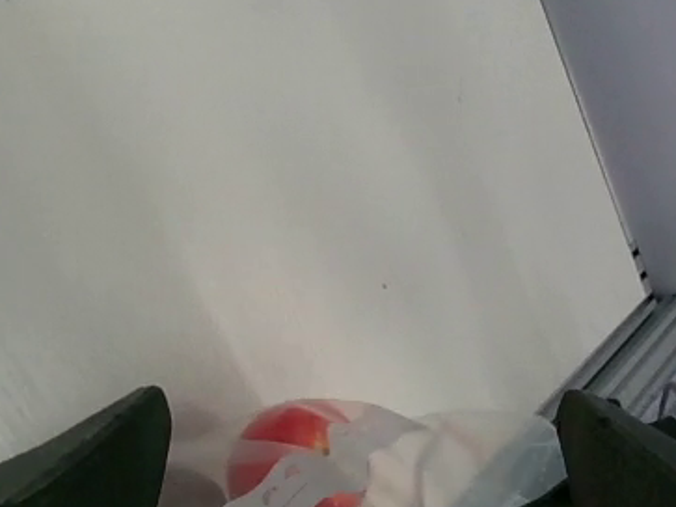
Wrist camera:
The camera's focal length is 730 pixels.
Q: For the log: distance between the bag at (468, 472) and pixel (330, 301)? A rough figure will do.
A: Looks like 26cm.
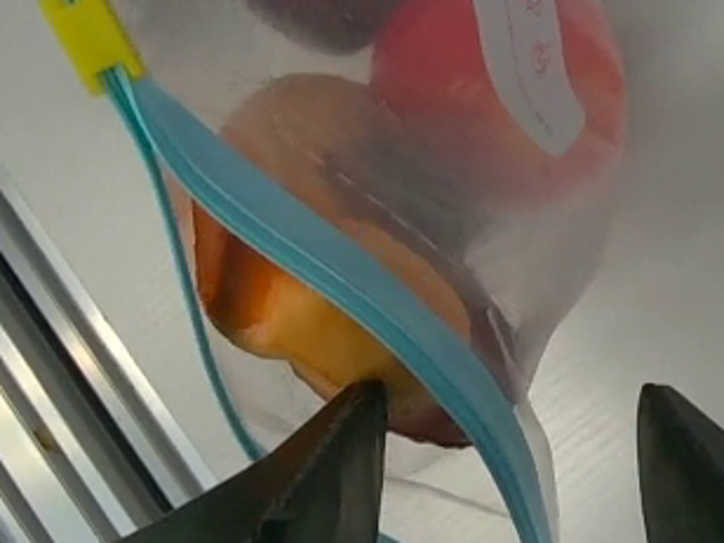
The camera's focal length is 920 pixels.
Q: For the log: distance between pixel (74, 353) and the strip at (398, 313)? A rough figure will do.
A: Looks like 34cm.
